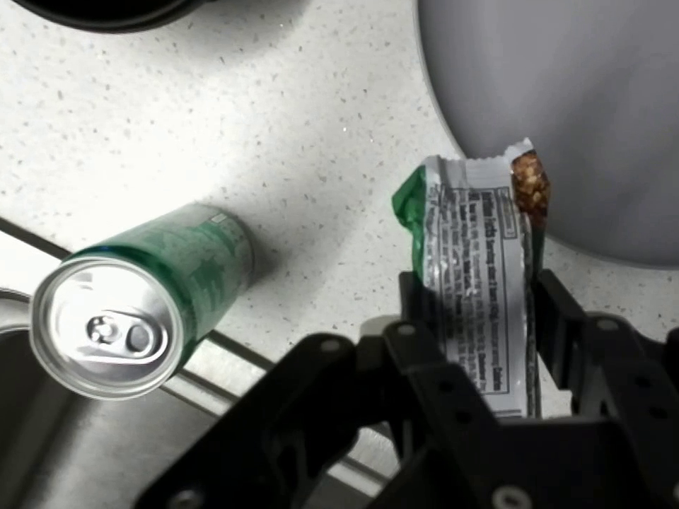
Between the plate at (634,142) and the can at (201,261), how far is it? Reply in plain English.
The can at (201,261) and the plate at (634,142) sit about 213 mm from each other.
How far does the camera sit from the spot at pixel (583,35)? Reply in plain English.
Seen from the camera, the spot at pixel (583,35) lies at a depth of 237 mm.
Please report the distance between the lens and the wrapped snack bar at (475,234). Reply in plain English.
The wrapped snack bar at (475,234) appears at a camera distance of 153 mm.
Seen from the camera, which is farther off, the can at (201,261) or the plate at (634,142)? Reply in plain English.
Of the can at (201,261) and the plate at (634,142), the more distant from the viewpoint is the plate.
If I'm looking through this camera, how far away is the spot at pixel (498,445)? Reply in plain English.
Seen from the camera, the spot at pixel (498,445) lies at a depth of 78 mm.
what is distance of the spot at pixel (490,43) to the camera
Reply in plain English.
The spot at pixel (490,43) is at a depth of 243 mm.
